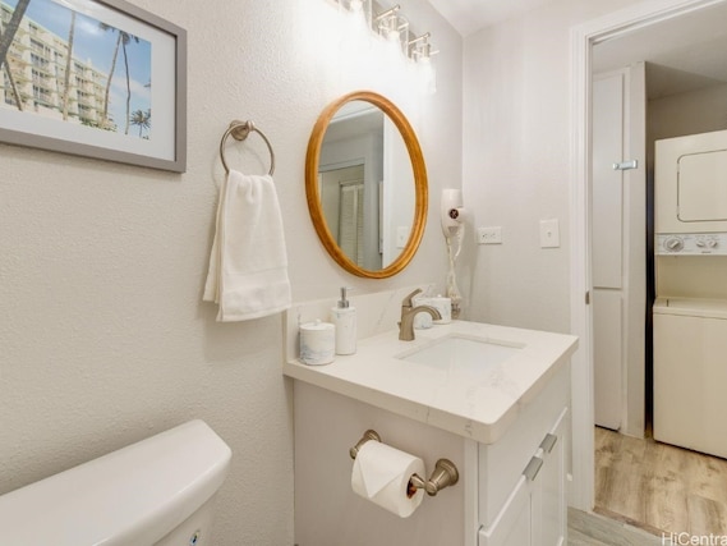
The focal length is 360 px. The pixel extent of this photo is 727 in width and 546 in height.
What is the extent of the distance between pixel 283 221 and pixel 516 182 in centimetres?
119

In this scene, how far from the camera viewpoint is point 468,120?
178 cm

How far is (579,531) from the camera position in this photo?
56.9 inches

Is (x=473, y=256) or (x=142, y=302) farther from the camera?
(x=473, y=256)

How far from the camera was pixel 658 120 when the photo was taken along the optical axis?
8.97 ft

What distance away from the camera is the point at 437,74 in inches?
63.1

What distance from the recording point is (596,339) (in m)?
2.29

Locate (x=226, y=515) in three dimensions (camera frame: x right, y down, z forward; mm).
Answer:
(-324, 574, 841)

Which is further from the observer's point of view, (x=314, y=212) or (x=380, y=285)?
(x=380, y=285)

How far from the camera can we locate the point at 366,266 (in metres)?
1.22

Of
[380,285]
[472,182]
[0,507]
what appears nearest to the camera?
[0,507]

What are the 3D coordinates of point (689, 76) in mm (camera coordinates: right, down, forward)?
(2136, -1293, 2389)

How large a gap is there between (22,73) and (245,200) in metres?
0.40

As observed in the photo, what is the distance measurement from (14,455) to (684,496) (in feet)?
7.86

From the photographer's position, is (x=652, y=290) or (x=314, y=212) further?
(x=652, y=290)

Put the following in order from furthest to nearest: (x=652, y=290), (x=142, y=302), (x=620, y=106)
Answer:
(x=652, y=290) > (x=620, y=106) > (x=142, y=302)

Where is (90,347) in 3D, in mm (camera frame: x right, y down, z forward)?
(-496, 134, 639)

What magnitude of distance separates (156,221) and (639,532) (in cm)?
202

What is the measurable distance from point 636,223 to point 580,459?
4.75ft

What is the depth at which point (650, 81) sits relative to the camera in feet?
8.14

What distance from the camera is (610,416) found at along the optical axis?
2.28 m

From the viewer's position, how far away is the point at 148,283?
2.34 feet

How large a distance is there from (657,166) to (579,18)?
3.96ft
